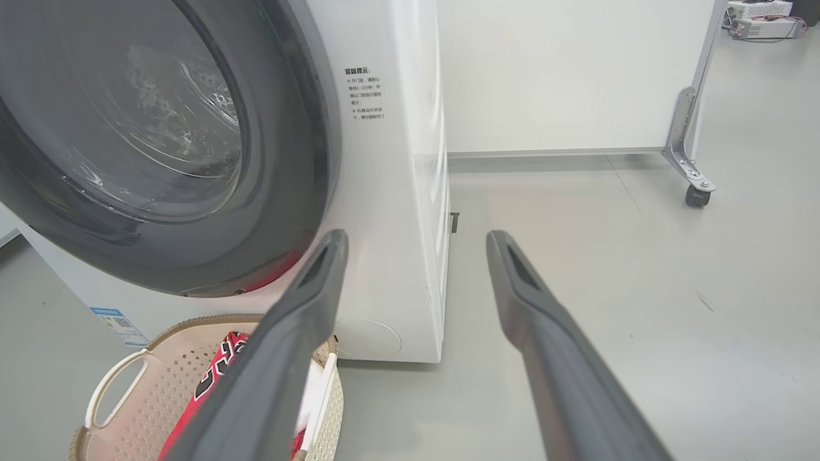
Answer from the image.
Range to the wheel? 31.3 inches
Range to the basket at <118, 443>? 16.7 inches
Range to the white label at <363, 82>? 12.1 inches
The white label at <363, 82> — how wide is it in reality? 1.3 inches
